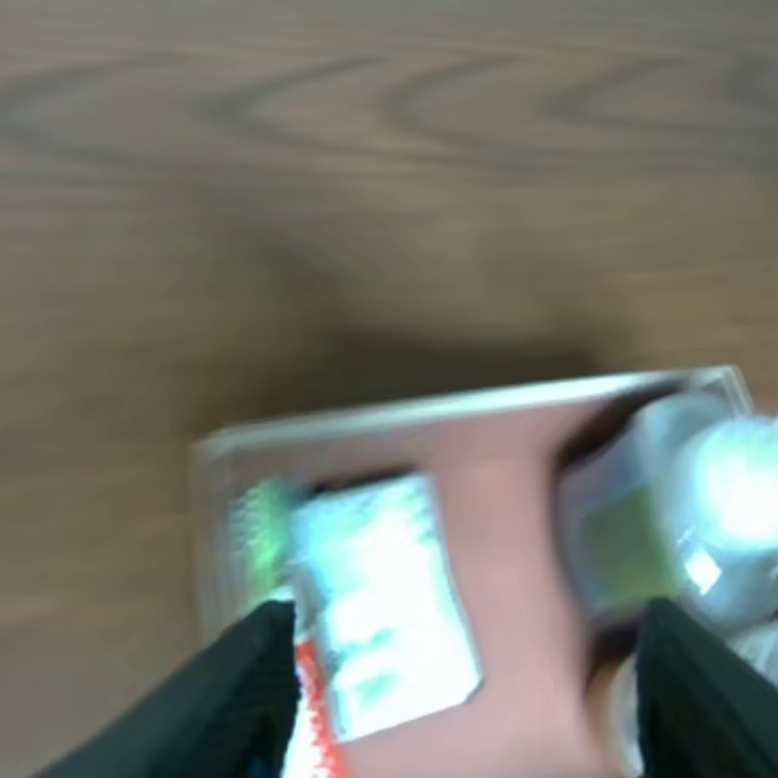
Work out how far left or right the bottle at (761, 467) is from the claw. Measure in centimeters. right: 8.9 cm
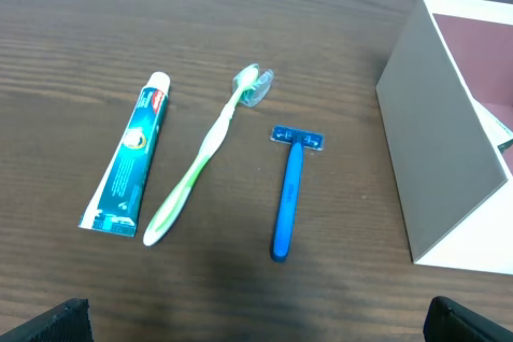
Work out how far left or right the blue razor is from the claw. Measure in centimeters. right: 4.0 cm
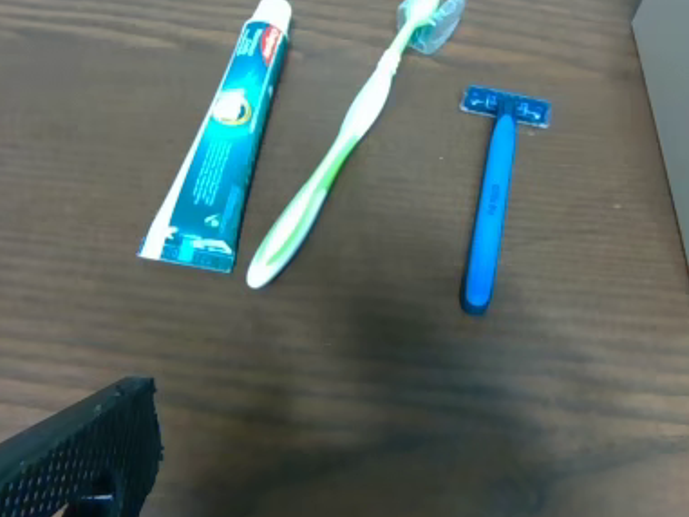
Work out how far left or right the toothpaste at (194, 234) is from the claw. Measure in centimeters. left: 8.7 cm
